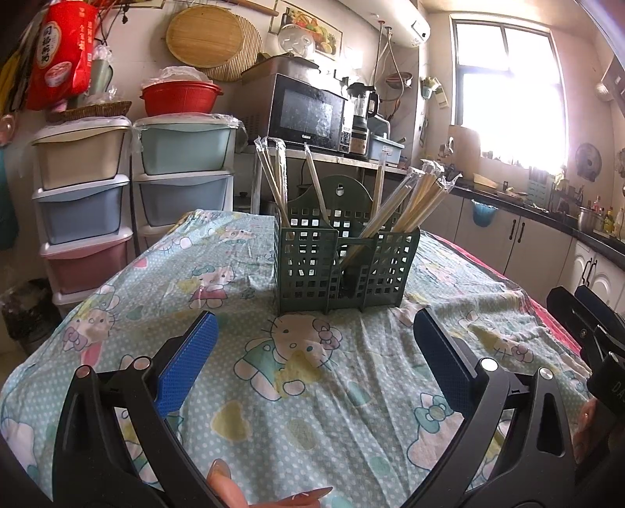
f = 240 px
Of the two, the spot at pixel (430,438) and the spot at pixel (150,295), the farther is the spot at pixel (150,295).
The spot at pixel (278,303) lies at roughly 27.2 centimetres from the camera.
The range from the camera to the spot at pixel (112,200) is 49.8 centimetres.
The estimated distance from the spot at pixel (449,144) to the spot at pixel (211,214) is 166.8 centimetres.
